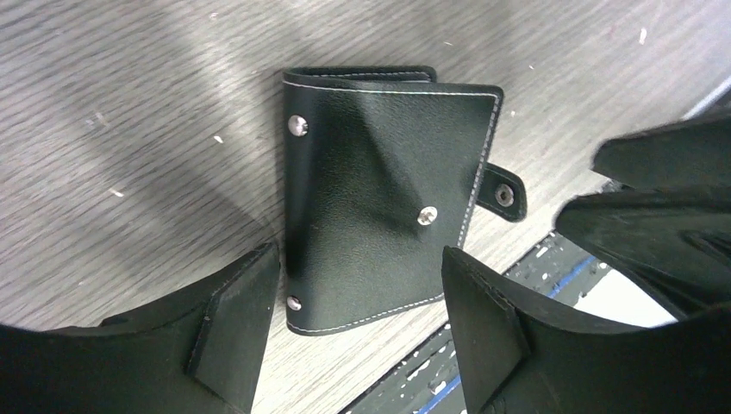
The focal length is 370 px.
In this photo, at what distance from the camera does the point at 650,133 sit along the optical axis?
13.6 centimetres

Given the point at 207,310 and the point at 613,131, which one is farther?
the point at 613,131

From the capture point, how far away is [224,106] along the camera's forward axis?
12.1 centimetres

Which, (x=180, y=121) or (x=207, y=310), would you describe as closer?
(x=207, y=310)

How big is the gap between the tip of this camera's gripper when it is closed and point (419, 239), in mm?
28

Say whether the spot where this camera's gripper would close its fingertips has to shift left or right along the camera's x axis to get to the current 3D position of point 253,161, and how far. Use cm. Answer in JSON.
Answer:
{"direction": "left", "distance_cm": 3.7}

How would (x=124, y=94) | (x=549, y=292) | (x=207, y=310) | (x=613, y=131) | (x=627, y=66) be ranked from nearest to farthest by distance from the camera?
(x=207, y=310) < (x=124, y=94) < (x=627, y=66) < (x=613, y=131) < (x=549, y=292)

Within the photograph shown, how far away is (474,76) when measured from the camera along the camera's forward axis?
0.557ft

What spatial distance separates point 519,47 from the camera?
0.579ft

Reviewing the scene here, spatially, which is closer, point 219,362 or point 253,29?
point 219,362

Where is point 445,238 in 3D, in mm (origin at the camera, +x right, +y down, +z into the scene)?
(36, 14, 166)

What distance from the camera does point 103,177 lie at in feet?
0.36

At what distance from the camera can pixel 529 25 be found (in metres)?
0.17

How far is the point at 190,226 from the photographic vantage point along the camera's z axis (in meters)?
0.13

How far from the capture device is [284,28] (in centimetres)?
12.1

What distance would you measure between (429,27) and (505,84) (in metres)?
0.06

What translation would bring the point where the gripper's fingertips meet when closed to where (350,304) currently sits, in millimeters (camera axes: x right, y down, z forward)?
(-3, 23, 11)

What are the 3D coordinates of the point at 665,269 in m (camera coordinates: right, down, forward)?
(0.092, 0.019, 0.113)

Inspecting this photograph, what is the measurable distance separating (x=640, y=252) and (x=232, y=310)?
0.12 meters

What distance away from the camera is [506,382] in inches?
3.31

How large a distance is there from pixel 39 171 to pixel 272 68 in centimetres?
7.3

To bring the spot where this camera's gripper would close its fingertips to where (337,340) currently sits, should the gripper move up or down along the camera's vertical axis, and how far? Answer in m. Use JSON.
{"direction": "down", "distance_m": 0.050}

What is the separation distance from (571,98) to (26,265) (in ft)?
0.84

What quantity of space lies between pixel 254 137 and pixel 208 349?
7.3cm

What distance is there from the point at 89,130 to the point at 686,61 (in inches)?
14.15

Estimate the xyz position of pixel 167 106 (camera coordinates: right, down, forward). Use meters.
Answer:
(-0.060, -0.031, 0.112)

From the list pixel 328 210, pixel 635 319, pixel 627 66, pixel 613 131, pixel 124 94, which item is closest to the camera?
pixel 124 94
